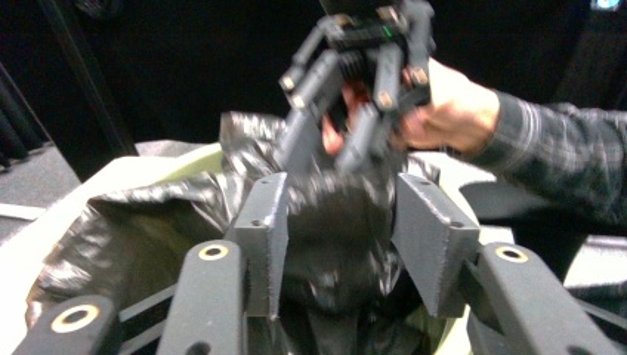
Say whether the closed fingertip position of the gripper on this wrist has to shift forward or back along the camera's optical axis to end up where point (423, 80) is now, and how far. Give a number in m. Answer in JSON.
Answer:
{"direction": "forward", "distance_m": 0.071}

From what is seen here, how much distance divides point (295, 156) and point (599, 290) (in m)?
0.411

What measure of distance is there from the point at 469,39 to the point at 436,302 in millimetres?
1225

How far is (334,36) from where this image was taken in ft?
0.688

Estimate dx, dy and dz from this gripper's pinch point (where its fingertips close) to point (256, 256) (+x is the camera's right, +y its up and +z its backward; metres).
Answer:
(-0.023, -0.011, 0.039)

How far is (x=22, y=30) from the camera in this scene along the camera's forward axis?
1141 millimetres

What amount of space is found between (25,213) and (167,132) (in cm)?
76.5

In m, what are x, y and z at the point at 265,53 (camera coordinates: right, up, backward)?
(-0.189, 0.485, -1.256)

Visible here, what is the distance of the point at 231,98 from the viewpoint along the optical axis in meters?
1.418

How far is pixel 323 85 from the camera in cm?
20.7

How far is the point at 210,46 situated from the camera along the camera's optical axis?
1.287 metres

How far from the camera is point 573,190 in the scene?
13.06 inches

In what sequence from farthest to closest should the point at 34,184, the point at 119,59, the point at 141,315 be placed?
the point at 34,184
the point at 119,59
the point at 141,315

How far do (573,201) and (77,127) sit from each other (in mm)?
1690

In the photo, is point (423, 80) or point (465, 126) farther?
point (465, 126)

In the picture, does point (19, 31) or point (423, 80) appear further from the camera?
point (19, 31)

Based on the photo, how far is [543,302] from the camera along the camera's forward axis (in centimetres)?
5.3

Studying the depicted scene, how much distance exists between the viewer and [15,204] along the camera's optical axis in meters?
1.637

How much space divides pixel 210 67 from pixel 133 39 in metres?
0.338

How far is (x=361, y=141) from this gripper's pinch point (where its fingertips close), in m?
0.067

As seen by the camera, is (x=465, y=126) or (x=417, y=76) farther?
(x=465, y=126)

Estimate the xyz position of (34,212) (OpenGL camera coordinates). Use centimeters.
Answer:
(-134.7, -16.7, -153.7)

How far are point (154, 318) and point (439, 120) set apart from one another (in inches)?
9.69

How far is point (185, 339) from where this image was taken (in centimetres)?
4.7

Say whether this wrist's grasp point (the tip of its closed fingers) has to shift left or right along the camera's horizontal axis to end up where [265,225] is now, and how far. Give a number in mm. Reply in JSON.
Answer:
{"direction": "left", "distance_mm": 21}

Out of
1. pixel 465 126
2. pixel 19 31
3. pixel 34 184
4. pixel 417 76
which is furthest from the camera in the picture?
pixel 34 184

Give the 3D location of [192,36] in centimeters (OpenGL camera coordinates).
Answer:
(-48.3, 56.6, -127.7)
